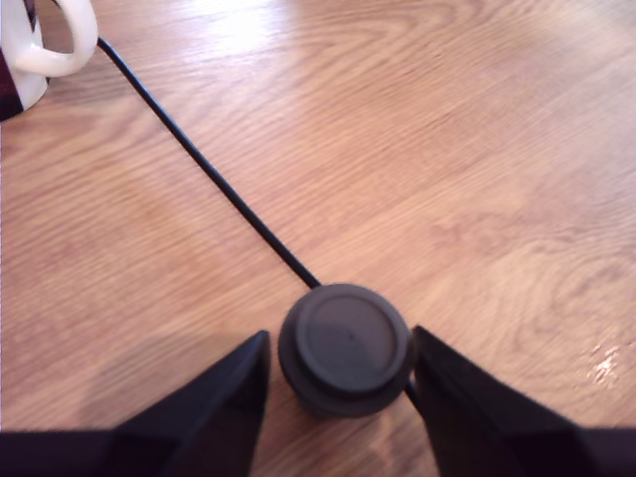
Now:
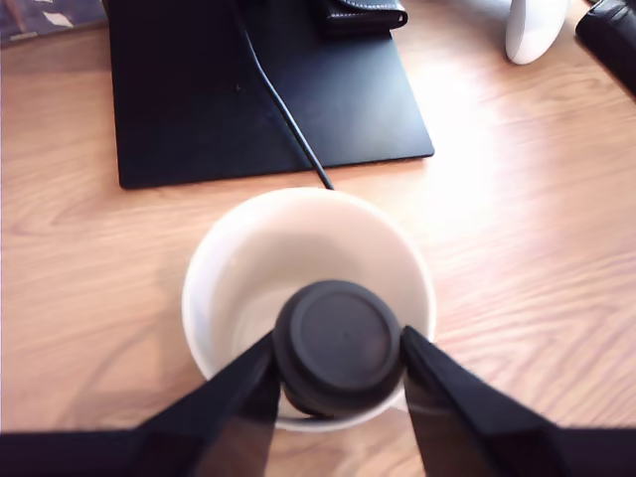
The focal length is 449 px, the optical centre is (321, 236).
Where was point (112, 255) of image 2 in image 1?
out of view
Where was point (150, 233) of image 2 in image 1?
out of view
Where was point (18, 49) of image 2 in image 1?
out of view
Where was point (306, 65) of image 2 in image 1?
out of view
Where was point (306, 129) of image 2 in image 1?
out of view
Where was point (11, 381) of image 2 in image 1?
out of view
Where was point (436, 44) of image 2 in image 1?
out of view
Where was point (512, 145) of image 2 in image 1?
out of view
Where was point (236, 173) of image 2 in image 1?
out of view
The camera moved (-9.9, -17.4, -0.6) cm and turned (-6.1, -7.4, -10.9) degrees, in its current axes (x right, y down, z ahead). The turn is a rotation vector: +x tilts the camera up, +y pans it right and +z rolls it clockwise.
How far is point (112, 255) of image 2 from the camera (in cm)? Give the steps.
In image 1: out of view, so can't triangulate
Depth ~ 22.9 cm
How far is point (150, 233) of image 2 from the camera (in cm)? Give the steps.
In image 1: out of view, so can't triangulate
Depth ~ 23.7 cm
